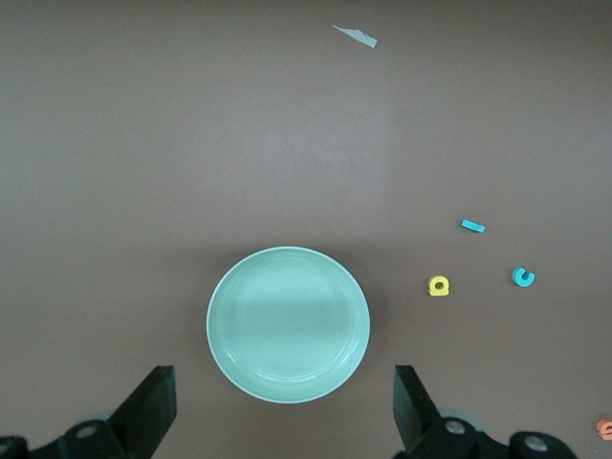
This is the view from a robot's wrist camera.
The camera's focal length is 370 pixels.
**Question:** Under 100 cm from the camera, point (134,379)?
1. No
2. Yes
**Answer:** 2

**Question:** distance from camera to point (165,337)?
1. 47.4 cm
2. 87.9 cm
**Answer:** 1

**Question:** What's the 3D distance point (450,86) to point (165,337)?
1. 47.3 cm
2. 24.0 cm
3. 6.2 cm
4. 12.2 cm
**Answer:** 1

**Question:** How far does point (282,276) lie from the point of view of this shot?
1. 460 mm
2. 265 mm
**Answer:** 1

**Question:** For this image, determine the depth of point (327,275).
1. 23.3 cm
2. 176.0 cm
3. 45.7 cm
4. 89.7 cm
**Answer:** 3

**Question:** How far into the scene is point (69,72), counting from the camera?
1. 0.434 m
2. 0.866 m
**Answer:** 1

